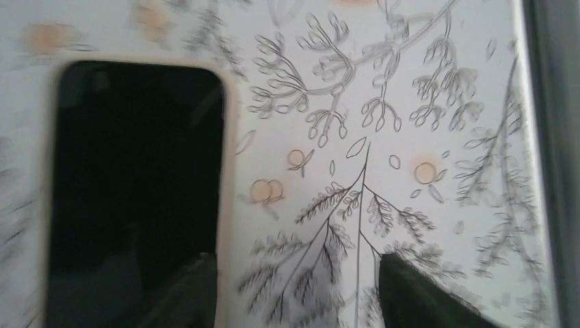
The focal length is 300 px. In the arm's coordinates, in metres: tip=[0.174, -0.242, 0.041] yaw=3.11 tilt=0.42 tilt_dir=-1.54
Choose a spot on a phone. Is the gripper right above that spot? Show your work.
Phone: pixel (143, 133)
Where the gripper would land: (299, 241)
Error right in the image ≈ -0.066 m
Error up in the image ≈ 0.048 m
Image right, in the arm's axes = (cos(yaw), sin(yaw)) = (cos(3.11), sin(3.11)) = (-1.000, 0.032)
Image up, in the arm's axes = (-sin(yaw), cos(yaw)) = (-0.032, -1.000)
Move = error right * image right + error up * image up = -0.066 * (-1.000, 0.032) + 0.048 * (-0.032, -1.000) = (0.064, -0.050) m
Goal = tip + move = (0.174, -0.242) + (0.064, -0.050) = (0.238, -0.292) m
Distance to move = sqrt(0.064^2 + (-0.050)^2) = 0.081 m
Lined up (within 0.02 m)? 0.081 >= 0.02, so no
